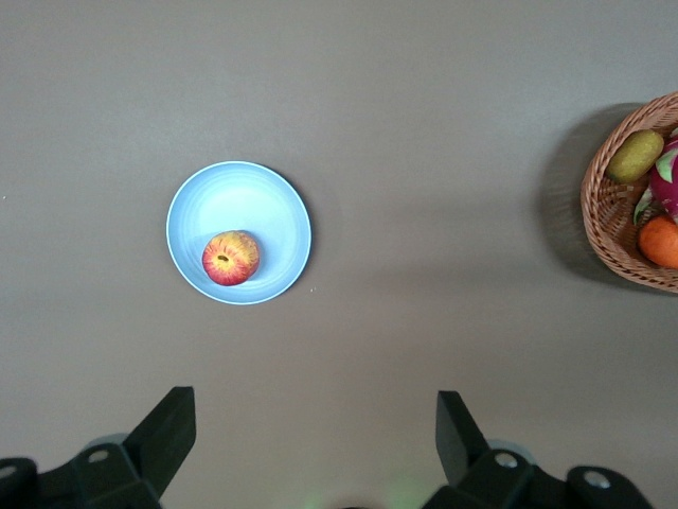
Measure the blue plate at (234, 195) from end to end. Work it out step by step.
Physical span ≈ 20.0 cm
Edges: (166, 232), (310, 232)
Apparent span = 310 - 166 = 144 px
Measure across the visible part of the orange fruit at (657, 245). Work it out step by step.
Physical span ≈ 6.2 cm
Edges: (657, 216), (657, 264)
Apparent span = 264 - 216 = 48 px
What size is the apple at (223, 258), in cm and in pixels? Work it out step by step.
Physical span ≈ 7.3 cm
Edges: (202, 258), (259, 258)
Apparent span = 259 - 202 = 57 px
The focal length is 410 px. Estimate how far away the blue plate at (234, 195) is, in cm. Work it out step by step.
Depth = focal length * physical span / apparent span = 410 * 20.0 / 144 = 56.9 cm
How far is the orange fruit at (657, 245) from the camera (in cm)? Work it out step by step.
Depth = focal length * physical span / apparent span = 410 * 6.2 / 48 = 53.0 cm
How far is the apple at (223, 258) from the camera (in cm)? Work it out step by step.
Depth = focal length * physical span / apparent span = 410 * 7.3 / 57 = 52.5 cm
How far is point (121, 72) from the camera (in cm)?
54.6
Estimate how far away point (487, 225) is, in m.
0.584
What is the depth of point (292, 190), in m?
0.551
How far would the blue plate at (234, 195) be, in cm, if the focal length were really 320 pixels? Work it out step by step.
Depth = focal length * physical span / apparent span = 320 * 20.0 / 144 = 44.4 cm
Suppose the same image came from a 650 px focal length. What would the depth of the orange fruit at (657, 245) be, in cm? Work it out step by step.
Depth = focal length * physical span / apparent span = 650 * 6.2 / 48 = 84.0 cm
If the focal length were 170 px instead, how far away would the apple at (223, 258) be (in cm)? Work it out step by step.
Depth = focal length * physical span / apparent span = 170 * 7.3 / 57 = 21.8 cm
